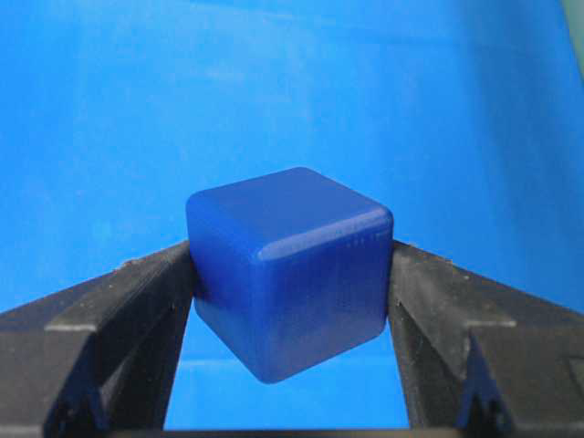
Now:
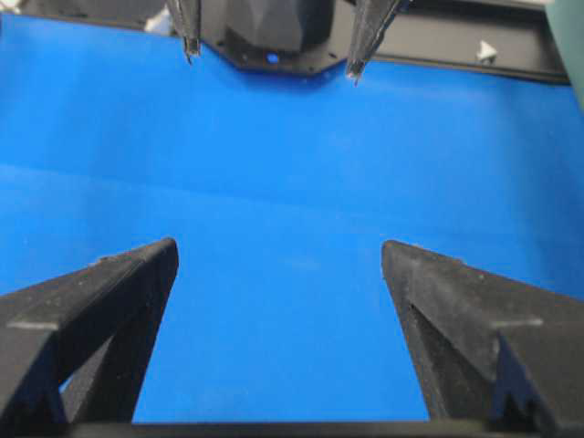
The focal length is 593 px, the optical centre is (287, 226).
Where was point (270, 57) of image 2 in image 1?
out of view
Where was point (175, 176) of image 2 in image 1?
out of view
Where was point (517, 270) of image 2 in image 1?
[469, 55]
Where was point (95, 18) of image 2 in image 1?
out of view
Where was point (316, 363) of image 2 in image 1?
[254, 163]
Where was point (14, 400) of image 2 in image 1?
on the gripper
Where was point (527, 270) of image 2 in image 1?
[479, 55]
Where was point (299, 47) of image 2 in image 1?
out of view
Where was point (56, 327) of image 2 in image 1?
on the gripper
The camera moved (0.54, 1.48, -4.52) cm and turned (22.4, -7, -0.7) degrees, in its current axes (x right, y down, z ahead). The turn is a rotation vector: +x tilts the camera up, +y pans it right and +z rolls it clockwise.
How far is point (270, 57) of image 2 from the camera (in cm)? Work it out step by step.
Match in image 1: out of view, so can't triangulate
Depth ≈ 66.7 cm
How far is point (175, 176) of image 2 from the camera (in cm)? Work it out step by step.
Match in image 1: out of view, so can't triangulate
Depth ≈ 55.7 cm
